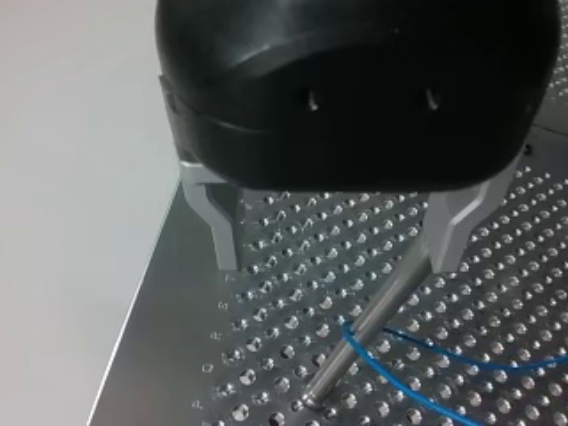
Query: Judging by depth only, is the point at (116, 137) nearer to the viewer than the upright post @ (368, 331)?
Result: nope
